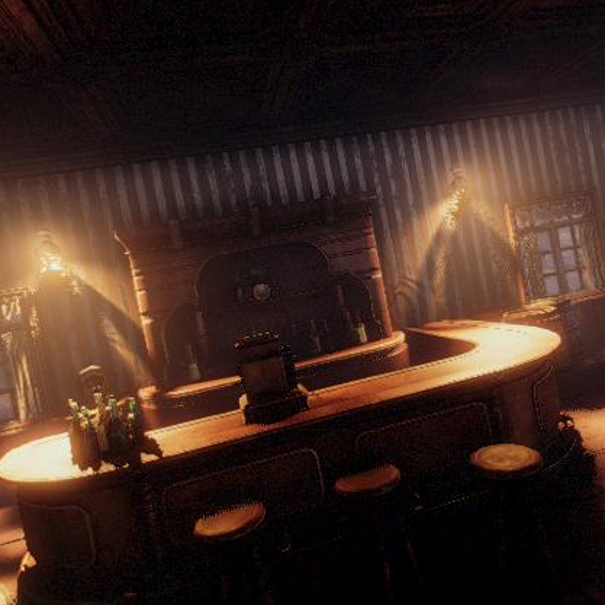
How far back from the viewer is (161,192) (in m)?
5.88

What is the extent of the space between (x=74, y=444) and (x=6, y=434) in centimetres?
269

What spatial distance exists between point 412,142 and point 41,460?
18.8 feet

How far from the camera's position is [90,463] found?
10.7ft

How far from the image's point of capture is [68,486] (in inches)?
127

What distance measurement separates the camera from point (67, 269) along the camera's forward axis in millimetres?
5702

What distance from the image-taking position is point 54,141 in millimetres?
5143

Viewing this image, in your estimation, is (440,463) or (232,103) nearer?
(440,463)

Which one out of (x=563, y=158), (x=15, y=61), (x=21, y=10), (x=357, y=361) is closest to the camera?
(x=21, y=10)

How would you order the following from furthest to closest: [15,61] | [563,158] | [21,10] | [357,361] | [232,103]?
[563,158] > [357,361] > [232,103] > [15,61] > [21,10]

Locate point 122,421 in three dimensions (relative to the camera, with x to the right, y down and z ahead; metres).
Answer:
(-1.27, 0.84, 3.38)

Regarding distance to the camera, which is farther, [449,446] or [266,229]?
[266,229]

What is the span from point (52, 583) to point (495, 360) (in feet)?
12.2

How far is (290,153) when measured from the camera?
6.16 meters

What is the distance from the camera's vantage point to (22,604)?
3.54 metres

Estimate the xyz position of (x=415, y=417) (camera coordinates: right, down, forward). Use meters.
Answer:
(0.85, 0.85, 3.49)

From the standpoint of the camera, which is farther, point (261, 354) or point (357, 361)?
point (357, 361)

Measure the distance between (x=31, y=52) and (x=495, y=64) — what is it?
4669 mm

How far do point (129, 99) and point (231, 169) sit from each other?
69.7 inches

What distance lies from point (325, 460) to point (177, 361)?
2.87 meters

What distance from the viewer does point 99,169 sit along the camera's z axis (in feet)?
18.8

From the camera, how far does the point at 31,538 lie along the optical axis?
3473 mm

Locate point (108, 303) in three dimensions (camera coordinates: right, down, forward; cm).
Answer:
(-239, 1, 580)
